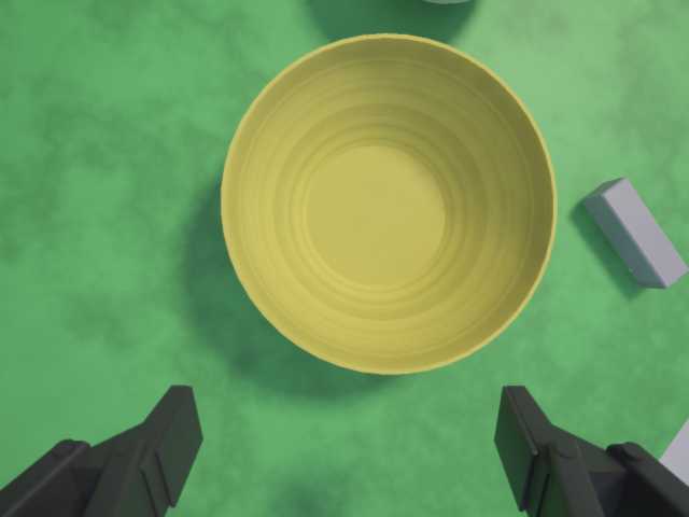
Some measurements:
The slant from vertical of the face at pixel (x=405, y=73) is 33 degrees.
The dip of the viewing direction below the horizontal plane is 85 degrees.
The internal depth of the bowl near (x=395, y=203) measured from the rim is 0.043 meters.
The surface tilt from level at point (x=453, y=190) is 47 degrees.
